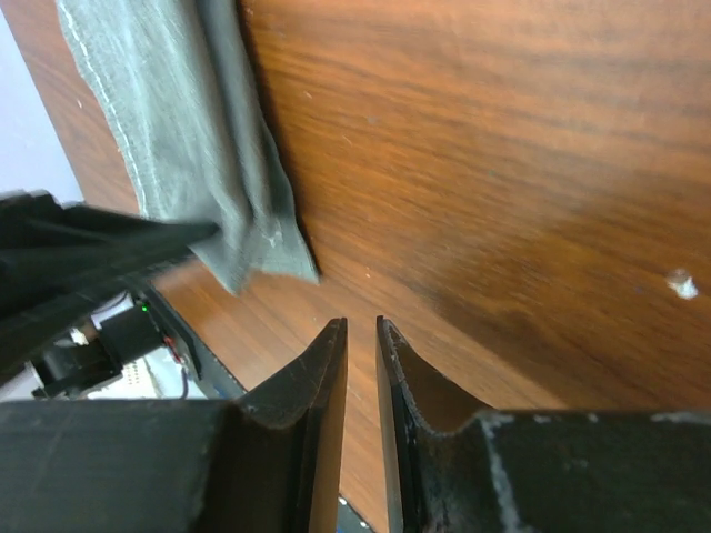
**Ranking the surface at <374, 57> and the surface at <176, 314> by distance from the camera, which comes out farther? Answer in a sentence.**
When the surface at <374, 57> and the surface at <176, 314> are compared by camera distance, the farther is the surface at <176, 314>.

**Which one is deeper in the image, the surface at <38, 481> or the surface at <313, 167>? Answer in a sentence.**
Checking the surface at <313, 167> against the surface at <38, 481>, the farther from the camera turns out to be the surface at <313, 167>.

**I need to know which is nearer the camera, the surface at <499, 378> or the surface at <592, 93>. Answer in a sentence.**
In this photo, of the surface at <499, 378> and the surface at <592, 93>, the one closer to the camera is the surface at <592, 93>.

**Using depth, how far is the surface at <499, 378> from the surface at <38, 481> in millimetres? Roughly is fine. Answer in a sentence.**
The straight-line distance between the surface at <499, 378> and the surface at <38, 481> is 136 millimetres.

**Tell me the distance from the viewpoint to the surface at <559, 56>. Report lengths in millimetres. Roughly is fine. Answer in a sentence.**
The camera sees the surface at <559, 56> at a depth of 90 millimetres.

